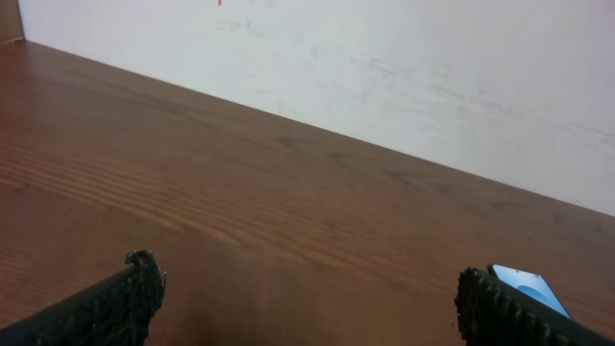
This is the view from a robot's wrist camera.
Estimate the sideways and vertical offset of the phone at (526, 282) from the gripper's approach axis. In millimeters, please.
Right 267 mm, then down 215 mm
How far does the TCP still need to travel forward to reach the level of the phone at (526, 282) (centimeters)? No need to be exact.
21 cm
